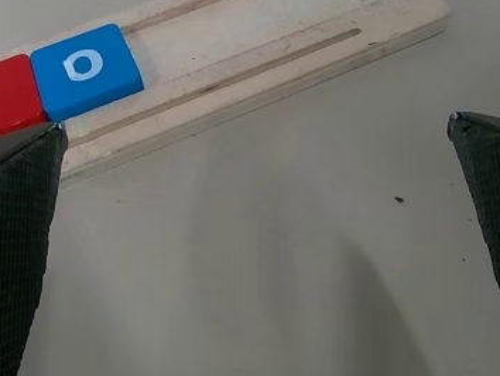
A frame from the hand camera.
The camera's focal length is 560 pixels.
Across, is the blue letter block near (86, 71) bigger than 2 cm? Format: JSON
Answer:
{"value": true}
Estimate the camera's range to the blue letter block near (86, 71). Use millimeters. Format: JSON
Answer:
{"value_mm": 177}
